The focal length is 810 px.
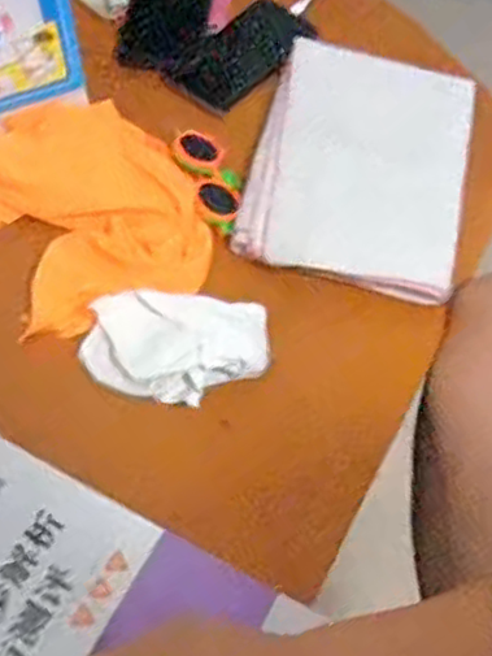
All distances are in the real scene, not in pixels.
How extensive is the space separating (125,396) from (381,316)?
20.8 cm

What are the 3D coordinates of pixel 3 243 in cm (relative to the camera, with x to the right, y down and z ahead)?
(-19.2, -6.6, 64.6)

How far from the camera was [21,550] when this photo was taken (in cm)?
49.3

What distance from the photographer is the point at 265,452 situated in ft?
1.964

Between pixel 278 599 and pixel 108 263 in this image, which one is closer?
pixel 278 599

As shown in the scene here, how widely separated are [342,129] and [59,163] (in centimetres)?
23.5

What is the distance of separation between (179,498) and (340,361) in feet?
0.534

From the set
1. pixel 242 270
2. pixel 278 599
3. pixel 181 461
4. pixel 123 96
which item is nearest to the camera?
pixel 278 599

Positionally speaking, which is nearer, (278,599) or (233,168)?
(278,599)

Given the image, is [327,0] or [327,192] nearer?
[327,192]

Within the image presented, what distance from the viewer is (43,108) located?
69.8cm

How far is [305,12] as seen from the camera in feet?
2.642

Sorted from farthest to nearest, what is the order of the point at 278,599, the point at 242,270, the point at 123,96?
the point at 123,96 > the point at 242,270 > the point at 278,599

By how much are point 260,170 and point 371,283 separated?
0.137 meters

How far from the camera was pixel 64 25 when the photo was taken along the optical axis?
66.2 centimetres

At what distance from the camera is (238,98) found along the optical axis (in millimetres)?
733

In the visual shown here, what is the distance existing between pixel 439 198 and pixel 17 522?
1.336 feet

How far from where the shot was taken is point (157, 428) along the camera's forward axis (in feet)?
1.945

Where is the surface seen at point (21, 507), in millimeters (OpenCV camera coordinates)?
(-142, 113, 505)

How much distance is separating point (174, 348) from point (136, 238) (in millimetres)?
110

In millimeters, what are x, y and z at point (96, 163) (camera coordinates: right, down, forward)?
(-124, -136, 683)

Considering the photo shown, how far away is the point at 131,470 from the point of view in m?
0.583

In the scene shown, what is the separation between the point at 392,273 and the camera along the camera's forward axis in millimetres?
646
